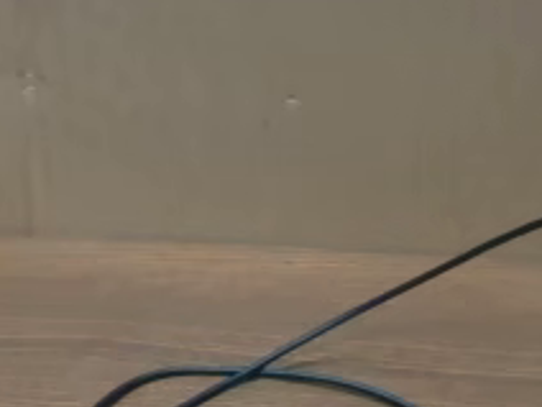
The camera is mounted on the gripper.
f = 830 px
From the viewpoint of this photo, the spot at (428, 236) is 64.0 cm away.
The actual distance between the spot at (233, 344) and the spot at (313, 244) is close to 16.2 cm.
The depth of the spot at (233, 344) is 49.9 cm.
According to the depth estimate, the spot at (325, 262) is 61.6 cm from the camera.
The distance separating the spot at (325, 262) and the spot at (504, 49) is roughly 19.3 cm.
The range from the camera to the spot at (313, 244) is 64.3 cm.
